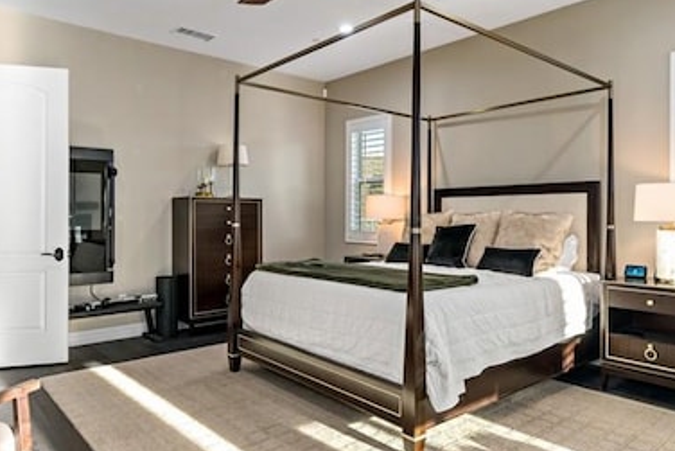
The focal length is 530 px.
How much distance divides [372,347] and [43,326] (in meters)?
3.18

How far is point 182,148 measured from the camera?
5.98 m

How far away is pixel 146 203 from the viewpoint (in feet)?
18.8

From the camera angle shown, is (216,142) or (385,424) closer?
(385,424)

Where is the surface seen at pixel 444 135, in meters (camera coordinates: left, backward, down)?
(-1.17, -5.63, -0.98)

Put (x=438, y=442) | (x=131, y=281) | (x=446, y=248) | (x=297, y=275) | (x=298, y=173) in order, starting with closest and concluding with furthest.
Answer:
(x=438, y=442)
(x=297, y=275)
(x=446, y=248)
(x=131, y=281)
(x=298, y=173)

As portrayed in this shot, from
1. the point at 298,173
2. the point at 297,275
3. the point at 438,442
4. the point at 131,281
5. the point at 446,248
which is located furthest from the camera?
the point at 298,173

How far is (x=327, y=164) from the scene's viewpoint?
7.25 metres

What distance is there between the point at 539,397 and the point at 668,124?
2.27 metres

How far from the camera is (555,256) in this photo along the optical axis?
13.6 feet

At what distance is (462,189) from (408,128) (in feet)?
3.72

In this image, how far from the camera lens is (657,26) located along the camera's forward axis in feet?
12.8

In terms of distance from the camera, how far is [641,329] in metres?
3.83

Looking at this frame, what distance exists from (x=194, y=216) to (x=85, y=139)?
4.19 ft

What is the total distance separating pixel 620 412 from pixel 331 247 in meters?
4.44

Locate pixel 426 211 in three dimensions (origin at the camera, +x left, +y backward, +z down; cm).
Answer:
(-99, -574, -16)

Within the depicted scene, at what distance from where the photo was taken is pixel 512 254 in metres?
4.11

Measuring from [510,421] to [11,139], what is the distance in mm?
4469

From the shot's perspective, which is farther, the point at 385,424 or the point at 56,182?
the point at 56,182

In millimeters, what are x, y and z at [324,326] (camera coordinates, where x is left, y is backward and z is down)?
(74, -3309, 618)

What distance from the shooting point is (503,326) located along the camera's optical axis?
3.13m

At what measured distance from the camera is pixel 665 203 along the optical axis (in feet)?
11.2

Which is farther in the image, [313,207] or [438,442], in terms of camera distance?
[313,207]
